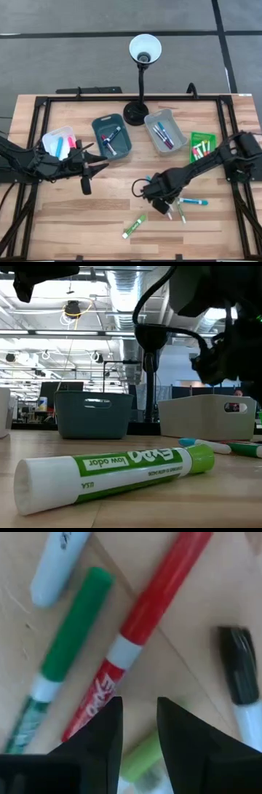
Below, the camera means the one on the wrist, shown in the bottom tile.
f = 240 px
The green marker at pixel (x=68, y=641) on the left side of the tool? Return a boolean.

True

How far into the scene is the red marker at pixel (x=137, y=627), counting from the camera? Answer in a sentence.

It's roughly 91 mm from the lens.

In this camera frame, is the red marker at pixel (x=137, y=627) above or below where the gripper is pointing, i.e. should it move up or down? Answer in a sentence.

I'd say up.

